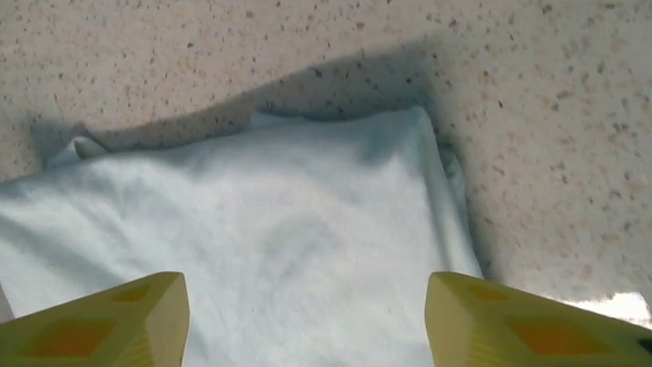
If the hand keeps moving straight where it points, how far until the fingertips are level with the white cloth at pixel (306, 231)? 0.089m.
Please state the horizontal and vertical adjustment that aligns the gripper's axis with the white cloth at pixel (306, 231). Right: 0.001m, down: 0.057m.
